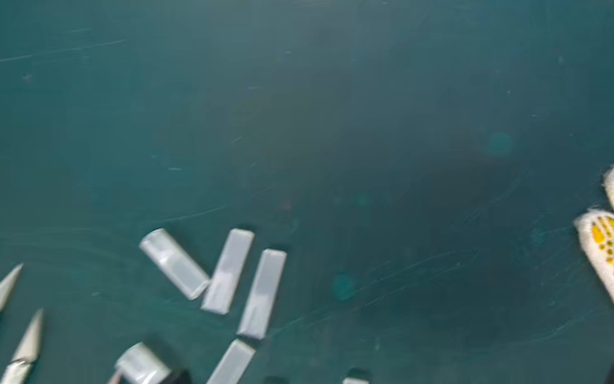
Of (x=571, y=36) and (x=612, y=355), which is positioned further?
(x=571, y=36)

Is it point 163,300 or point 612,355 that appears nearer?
point 612,355

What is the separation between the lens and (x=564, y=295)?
20.1cm

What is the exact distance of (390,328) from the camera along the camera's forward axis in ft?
0.71

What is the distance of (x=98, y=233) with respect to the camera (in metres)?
0.27

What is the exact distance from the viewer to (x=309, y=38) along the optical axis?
0.961ft

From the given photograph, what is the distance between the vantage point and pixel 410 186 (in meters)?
0.24

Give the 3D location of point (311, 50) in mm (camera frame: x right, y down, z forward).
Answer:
(5, -92, 289)

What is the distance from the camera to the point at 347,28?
28.9 centimetres

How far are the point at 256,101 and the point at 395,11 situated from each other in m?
0.11

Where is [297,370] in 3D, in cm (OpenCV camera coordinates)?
(-0.2, 8.2, 22.2)

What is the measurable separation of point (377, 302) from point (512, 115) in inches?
5.28

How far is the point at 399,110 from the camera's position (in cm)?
25.9

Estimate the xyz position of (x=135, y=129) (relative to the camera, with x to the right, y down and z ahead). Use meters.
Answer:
(-0.105, -0.039, 0.295)

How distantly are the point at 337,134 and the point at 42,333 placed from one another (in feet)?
0.61

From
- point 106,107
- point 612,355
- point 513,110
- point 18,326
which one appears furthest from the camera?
point 106,107

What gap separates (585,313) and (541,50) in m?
0.16

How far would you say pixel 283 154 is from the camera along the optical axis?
0.27m

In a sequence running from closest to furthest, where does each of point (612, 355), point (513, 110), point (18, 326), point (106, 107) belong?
point (612, 355) < point (513, 110) < point (18, 326) < point (106, 107)

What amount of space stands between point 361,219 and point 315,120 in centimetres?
6.9

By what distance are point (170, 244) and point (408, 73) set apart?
17.2cm

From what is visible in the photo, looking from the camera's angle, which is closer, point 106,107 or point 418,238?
point 418,238

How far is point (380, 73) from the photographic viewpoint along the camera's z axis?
0.27 m
